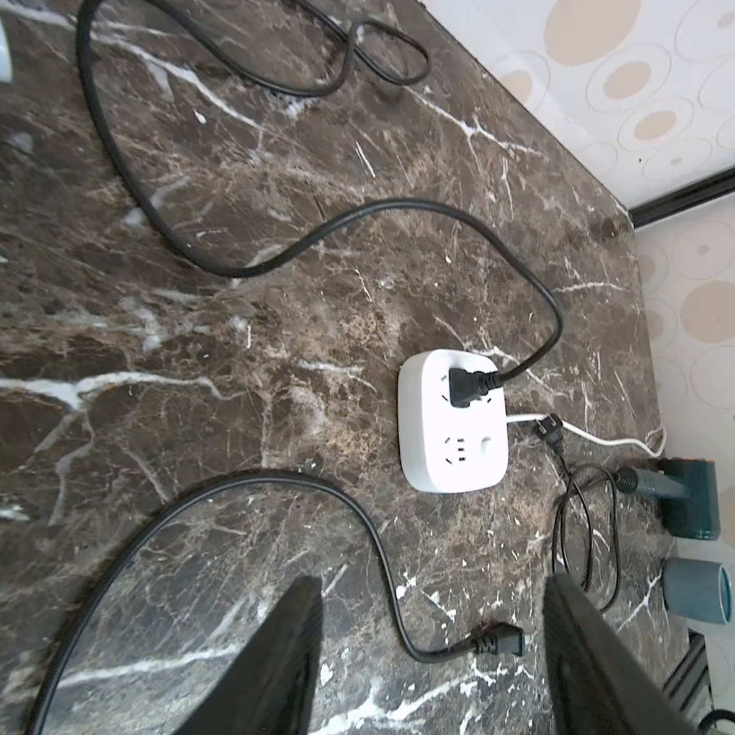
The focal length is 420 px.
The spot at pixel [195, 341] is 0in above the work surface.
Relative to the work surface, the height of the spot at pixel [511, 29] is 1in.
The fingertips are 6in off the work surface.
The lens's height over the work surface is 9in.
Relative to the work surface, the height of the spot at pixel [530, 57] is 1in.
